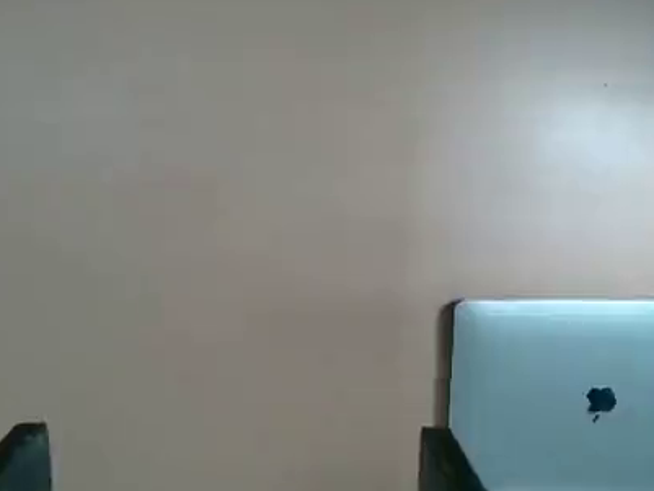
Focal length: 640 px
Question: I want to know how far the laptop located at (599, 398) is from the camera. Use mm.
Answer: 654 mm.

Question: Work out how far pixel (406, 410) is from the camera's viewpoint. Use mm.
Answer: 647 mm.

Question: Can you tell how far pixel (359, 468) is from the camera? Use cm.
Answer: 65.0 cm.

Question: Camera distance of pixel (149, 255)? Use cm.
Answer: 60.1 cm.

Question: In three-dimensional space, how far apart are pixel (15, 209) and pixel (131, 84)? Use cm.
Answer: 16.4 cm.

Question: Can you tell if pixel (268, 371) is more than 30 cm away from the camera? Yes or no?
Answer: Yes.

